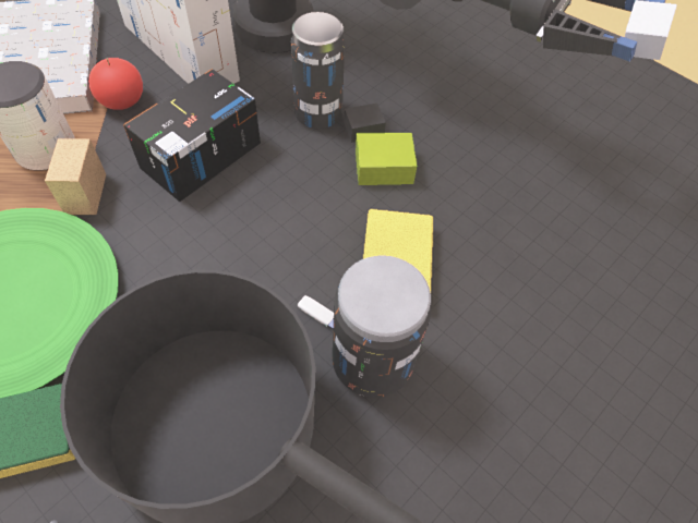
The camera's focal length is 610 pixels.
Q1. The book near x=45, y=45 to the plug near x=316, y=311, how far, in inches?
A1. 21in

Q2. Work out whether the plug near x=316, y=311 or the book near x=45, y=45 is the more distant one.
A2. The book

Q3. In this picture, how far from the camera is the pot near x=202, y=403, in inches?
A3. 23in

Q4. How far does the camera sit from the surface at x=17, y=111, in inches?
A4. 26in

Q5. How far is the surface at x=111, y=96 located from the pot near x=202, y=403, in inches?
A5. 16in

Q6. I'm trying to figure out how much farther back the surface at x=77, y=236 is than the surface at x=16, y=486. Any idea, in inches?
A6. 5in

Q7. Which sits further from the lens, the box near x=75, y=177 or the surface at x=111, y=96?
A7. The surface at x=111, y=96

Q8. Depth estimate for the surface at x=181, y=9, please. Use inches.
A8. 28in

